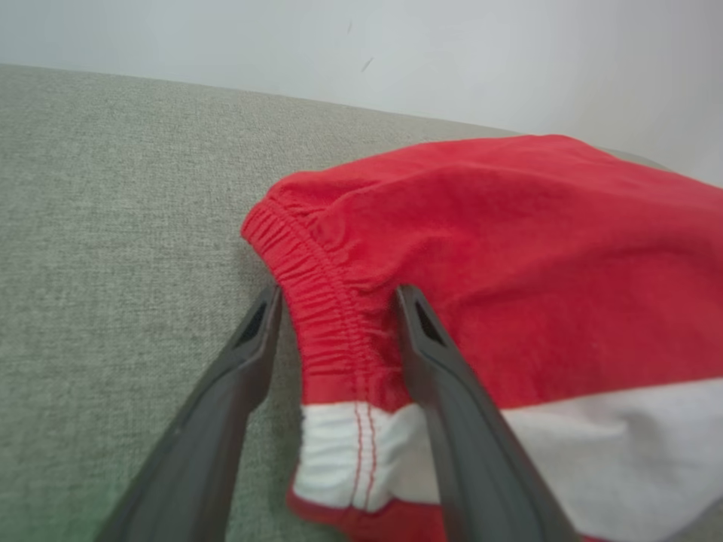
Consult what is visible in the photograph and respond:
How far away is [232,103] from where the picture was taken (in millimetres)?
238

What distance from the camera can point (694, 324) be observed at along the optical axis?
0.344ft

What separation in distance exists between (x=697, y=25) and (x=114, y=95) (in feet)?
2.817

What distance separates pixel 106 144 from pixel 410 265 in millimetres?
152

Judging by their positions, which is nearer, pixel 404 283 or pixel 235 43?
pixel 404 283

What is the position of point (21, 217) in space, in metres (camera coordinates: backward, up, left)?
(-0.114, 0.018, 0.117)

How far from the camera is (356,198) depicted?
4.55 inches

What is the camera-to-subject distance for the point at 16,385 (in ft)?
0.273

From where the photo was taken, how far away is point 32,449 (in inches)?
3.02

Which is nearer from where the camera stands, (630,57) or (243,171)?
(243,171)

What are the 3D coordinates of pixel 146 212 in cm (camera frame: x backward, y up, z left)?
(-13.4, 2.2, 8.2)

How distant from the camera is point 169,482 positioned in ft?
0.185

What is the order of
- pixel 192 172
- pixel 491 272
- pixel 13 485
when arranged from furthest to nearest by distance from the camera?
pixel 192 172 → pixel 491 272 → pixel 13 485

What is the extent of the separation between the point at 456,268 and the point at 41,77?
267 mm

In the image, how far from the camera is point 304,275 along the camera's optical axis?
0.345 feet

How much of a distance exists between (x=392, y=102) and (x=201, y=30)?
255mm

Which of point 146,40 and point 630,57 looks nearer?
point 146,40

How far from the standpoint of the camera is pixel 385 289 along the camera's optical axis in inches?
4.13

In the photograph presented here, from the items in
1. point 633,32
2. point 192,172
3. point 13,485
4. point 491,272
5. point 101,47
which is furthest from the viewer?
point 633,32

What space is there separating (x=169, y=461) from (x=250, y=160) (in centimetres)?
15.2

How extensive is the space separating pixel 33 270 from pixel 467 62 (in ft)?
1.823

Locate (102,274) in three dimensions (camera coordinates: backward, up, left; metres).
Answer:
(-0.110, -0.001, 0.083)

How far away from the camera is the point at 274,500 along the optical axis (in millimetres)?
88
